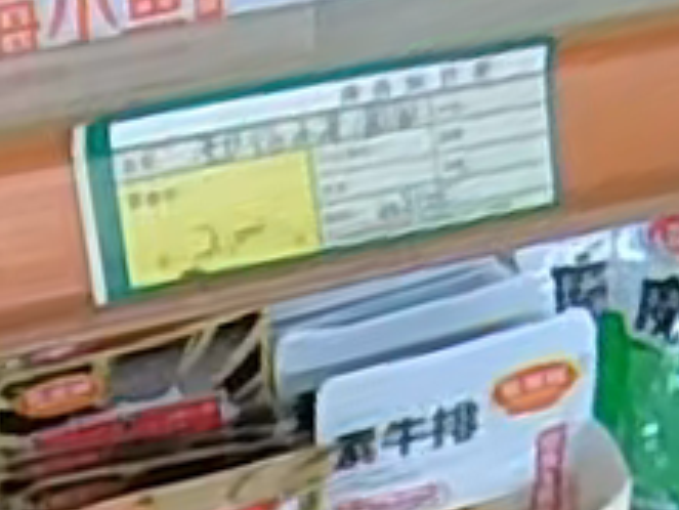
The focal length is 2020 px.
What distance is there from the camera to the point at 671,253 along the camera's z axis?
609 millimetres

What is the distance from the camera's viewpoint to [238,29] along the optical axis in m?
0.414

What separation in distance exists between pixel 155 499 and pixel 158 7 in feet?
0.421

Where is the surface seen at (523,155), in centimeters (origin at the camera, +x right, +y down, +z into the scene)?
(3.9, -2.1, 43.4)

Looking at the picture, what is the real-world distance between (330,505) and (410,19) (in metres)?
0.156

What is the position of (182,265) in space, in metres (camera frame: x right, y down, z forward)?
(-0.032, 0.002, 0.411)

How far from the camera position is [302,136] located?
41.5 cm

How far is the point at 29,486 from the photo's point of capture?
491mm

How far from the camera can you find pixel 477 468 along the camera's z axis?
55.2 centimetres

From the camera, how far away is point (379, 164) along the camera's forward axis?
0.422 m

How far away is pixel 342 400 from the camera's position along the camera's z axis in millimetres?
521

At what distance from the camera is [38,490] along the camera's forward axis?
1.605 feet

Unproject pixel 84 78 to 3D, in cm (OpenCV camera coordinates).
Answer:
(-5.0, -3.5, 39.9)

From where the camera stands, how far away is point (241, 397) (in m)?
0.541

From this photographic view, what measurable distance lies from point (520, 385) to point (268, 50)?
162 mm
